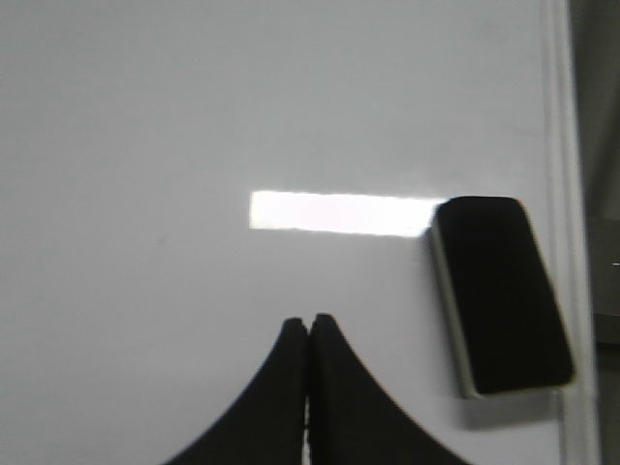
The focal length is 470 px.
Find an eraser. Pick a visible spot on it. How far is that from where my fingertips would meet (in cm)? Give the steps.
Where the fingertips would meet: at (316, 351), depth ≈ 11.7 cm
Eraser: at (501, 295), depth ≈ 26.1 cm
Ahead = object depth − fingertip depth = 26.1 − 11.7 = 14.4 cm
Right of the fingertips ≈ 10.2 cm
Down from the fingertips ≈ 0.9 cm
Distance = √(ahead² + right² + down²) = √(14.4² + 10.2² + 0.9²) = 17.7 cm
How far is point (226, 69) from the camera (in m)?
0.36
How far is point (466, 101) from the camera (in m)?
0.35
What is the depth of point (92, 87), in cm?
35.7
